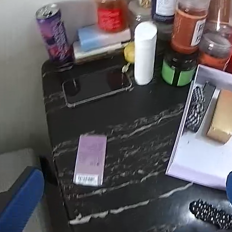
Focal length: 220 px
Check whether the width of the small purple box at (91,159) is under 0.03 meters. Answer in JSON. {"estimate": false}
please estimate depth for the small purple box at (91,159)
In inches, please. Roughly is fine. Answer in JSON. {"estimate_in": 15}
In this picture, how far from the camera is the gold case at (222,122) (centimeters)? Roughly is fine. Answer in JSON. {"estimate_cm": 38}
